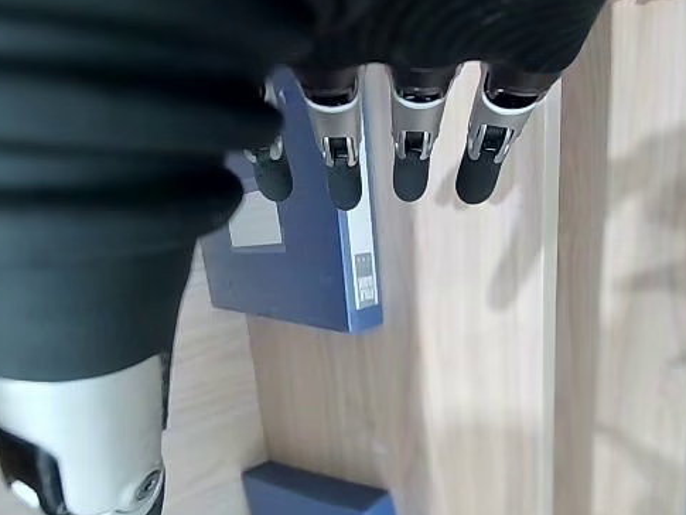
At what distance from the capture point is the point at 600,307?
0.61 metres

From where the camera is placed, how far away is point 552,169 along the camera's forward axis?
27.1 centimetres

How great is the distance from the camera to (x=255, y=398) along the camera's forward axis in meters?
0.54

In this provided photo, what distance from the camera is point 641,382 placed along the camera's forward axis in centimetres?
59.2

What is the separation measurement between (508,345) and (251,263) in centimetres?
23.7

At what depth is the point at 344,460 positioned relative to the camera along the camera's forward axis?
436 millimetres

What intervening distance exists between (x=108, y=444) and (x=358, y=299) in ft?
0.94

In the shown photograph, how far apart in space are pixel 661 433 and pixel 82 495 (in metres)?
0.72

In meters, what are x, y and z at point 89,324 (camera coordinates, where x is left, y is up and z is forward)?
(0.030, -0.008, 0.051)

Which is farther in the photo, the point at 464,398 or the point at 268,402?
the point at 268,402

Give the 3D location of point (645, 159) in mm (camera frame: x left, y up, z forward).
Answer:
(-357, 114, 561)

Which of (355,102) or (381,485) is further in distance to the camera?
(381,485)

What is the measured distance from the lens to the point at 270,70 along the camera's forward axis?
0.208ft

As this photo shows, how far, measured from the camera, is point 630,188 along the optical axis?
57.6 centimetres

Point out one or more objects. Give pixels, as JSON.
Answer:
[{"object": "blue folder", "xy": [293, 259]}, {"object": "cabinet shelf", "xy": [484, 365]}]

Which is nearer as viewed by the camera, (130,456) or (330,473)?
(130,456)

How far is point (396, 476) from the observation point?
0.39 metres

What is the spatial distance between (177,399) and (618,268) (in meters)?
0.56
